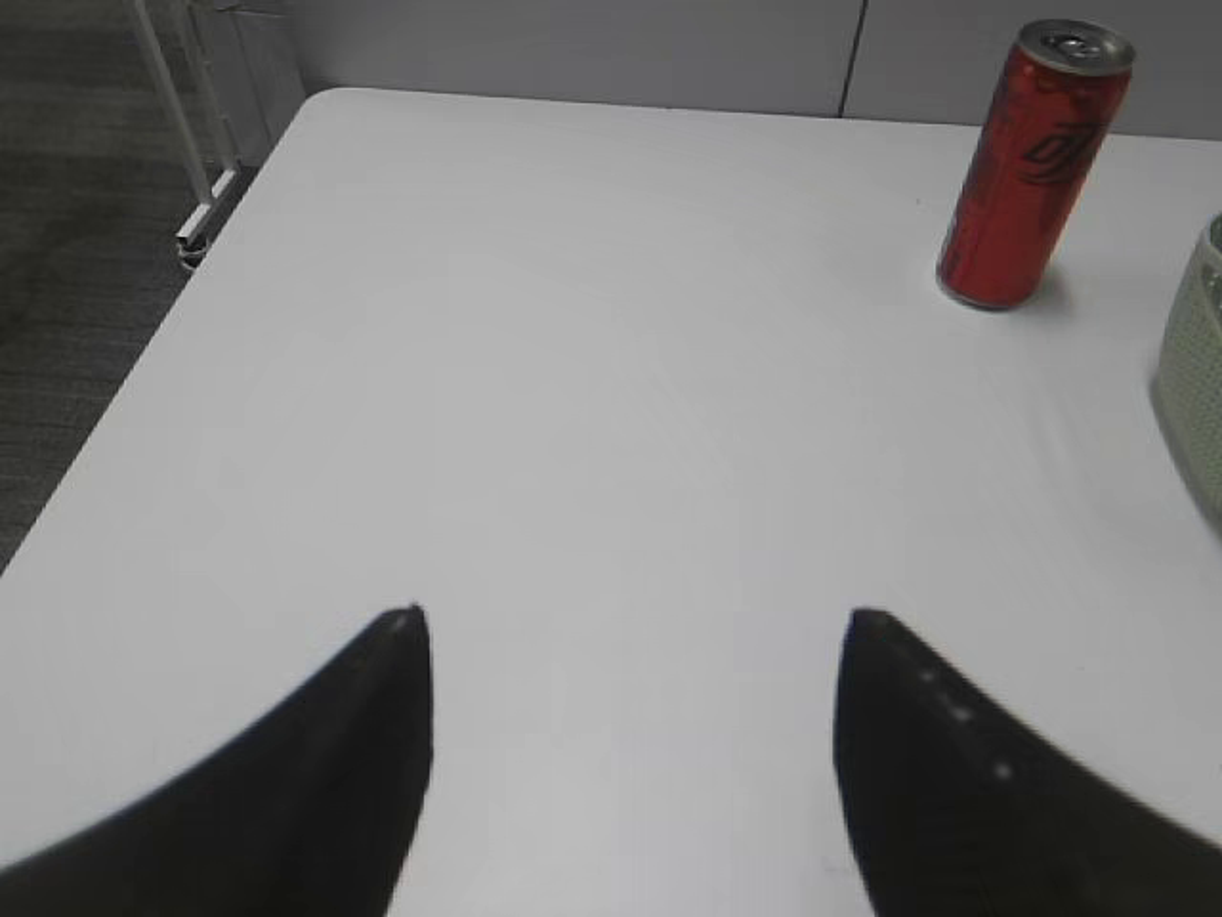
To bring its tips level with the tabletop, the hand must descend 9 inches.
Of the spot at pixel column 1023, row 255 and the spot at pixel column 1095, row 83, the spot at pixel column 1095, row 83 is higher.
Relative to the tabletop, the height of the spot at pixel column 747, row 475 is 0 inches.
